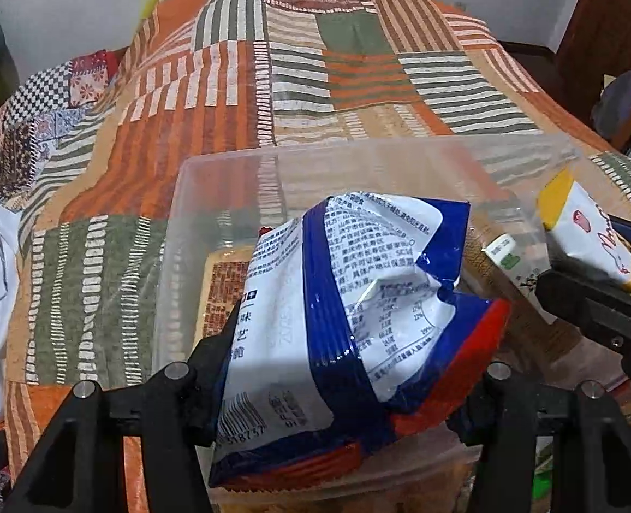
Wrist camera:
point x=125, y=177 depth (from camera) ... 29.1 centimetres
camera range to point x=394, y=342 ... 7.0 centimetres
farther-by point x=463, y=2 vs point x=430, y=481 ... 111.3 centimetres
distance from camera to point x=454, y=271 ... 9.6 centimetres
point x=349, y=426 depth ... 6.8 centimetres
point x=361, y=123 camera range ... 35.6 centimetres
